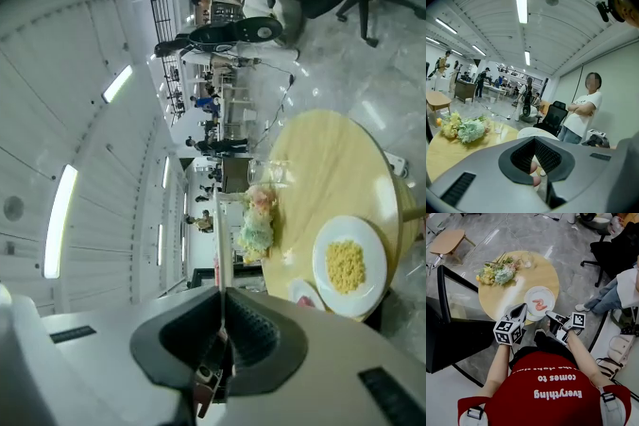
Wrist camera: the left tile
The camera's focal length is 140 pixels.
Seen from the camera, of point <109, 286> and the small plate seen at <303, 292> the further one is point <109, 286>.
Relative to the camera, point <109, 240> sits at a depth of 2.4 m.
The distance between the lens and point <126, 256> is 2.9 m.
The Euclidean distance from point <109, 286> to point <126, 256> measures 0.8 m.
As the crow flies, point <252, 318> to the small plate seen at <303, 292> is 0.3 m.
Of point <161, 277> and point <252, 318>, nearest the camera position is point <252, 318>.
